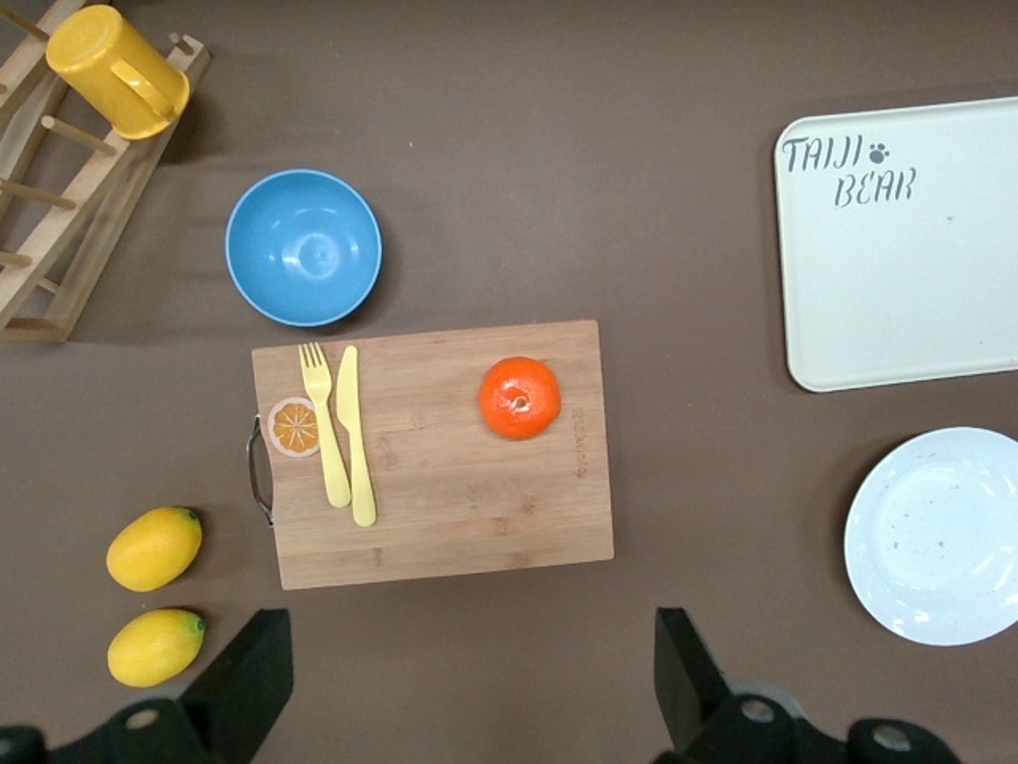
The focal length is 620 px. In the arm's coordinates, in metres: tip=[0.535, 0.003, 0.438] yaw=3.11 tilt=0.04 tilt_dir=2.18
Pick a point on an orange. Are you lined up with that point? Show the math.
Orange: at (520, 398)
Where the gripper would land: (491, 406)
Error right in the picture: about 0.026 m
Error up in the picture: about 0.008 m
Picture right, in the arm's axes = (cos(yaw), sin(yaw)) = (cos(3.11), sin(3.11)) = (-1.000, 0.032)
Picture up, in the arm's axes = (-sin(yaw), cos(yaw)) = (-0.032, -1.000)
Move = error right * picture right + error up * picture up = 0.026 * (-1.000, 0.032) + 0.008 * (-0.032, -1.000) = (-0.026, -0.007) m
Goal = tip + move = (0.535, 0.003) + (-0.026, -0.007) = (0.509, -0.004) m
Distance to move = sqrt((-0.026)^2 + (-0.007)^2) = 0.027 m
Lined up (within 0.02 m)? 0.027 >= 0.02, so no
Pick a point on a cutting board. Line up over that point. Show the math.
Cutting board: at (471, 500)
Where the gripper would land: (491, 406)
Error right in the picture: about -0.021 m
Error up in the picture: about -0.099 m
Picture right, in the arm's axes = (cos(yaw), sin(yaw)) = (cos(3.11), sin(3.11)) = (-1.000, 0.032)
Picture up, in the arm's axes = (-sin(yaw), cos(yaw)) = (-0.032, -1.000)
Move = error right * picture right + error up * picture up = -0.021 * (-1.000, 0.032) + (-0.099) * (-0.032, -1.000) = (0.024, 0.098) m
Goal = tip + move = (0.535, 0.003) + (0.024, 0.098) = (0.559, 0.101) m
Distance to move = sqrt(0.024^2 + 0.098^2) = 0.101 m
Lined up before moving (within 0.02 m)? 0.101 >= 0.02, so no
